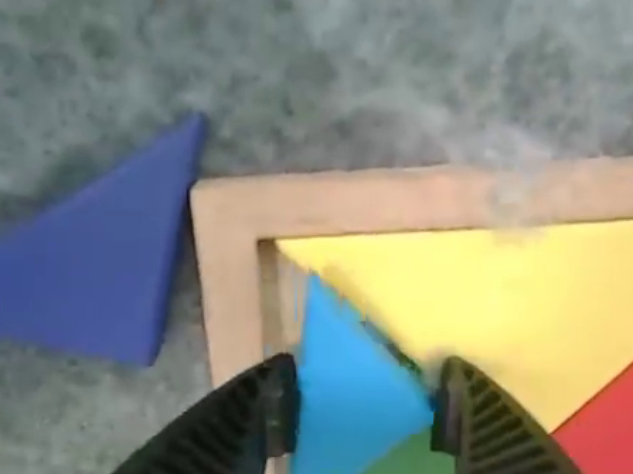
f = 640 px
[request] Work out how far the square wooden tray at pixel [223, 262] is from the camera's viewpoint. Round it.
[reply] The scene depth at the square wooden tray at pixel [223, 262] is 11 cm.
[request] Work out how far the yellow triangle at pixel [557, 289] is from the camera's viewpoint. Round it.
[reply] The scene depth at the yellow triangle at pixel [557, 289] is 12 cm.
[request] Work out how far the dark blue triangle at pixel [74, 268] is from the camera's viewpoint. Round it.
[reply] The scene depth at the dark blue triangle at pixel [74, 268] is 12 cm.
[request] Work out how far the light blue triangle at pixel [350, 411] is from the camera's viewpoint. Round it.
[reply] The scene depth at the light blue triangle at pixel [350, 411] is 12 cm.
